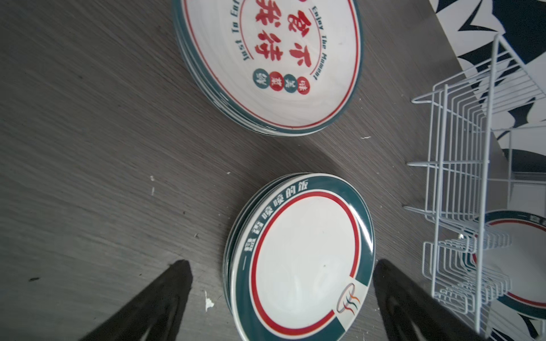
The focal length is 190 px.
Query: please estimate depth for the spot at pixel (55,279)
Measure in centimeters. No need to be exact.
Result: approximately 14 centimeters
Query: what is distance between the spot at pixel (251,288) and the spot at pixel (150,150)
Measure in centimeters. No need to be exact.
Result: approximately 15 centimeters
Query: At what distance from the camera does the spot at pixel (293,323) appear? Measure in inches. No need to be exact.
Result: approximately 8 inches
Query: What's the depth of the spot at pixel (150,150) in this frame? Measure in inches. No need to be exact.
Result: approximately 7 inches
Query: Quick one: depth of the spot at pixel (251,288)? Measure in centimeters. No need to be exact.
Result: approximately 17 centimeters
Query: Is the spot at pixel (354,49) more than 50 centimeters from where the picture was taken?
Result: no
